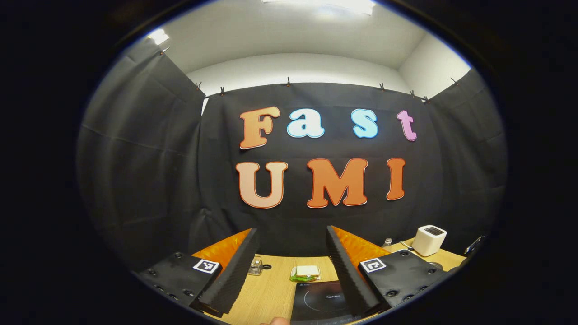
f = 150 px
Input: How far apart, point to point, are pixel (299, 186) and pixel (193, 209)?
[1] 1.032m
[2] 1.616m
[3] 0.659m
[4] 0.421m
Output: 3
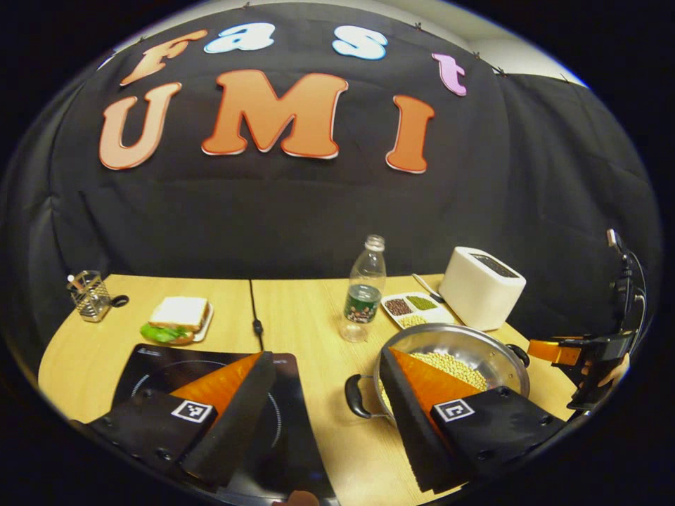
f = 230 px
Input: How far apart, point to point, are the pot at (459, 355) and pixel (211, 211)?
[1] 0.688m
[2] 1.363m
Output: 1
